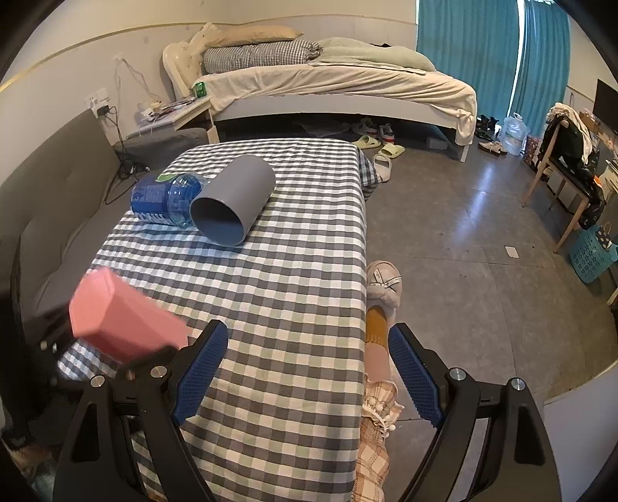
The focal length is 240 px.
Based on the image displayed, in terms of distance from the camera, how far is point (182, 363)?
0.07 meters

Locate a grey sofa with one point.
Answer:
(58, 232)

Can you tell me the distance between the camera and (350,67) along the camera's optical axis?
110.0 centimetres

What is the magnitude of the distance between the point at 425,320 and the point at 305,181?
0.63m

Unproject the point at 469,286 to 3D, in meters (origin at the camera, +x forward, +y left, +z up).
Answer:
(0.777, -0.629, -0.105)

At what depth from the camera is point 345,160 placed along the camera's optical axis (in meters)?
0.38

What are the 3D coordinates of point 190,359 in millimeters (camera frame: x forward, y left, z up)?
(76, 45, -38)

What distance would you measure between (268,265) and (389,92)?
1486 mm

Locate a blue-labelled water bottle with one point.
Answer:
[166, 197]

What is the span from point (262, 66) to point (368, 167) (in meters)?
1.44

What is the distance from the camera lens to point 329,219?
0.28 meters

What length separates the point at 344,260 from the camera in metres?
0.24

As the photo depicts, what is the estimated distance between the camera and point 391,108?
4.012 feet

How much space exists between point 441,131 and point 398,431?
218.3cm

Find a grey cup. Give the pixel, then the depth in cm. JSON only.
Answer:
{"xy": [232, 201], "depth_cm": 21.9}

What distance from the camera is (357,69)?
42.99 inches

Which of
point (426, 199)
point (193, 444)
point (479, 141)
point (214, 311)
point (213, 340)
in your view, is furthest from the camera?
point (479, 141)

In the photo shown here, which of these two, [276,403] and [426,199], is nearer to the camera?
[276,403]

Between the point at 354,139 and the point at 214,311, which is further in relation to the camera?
the point at 354,139

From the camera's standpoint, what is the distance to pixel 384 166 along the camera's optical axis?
4.111ft
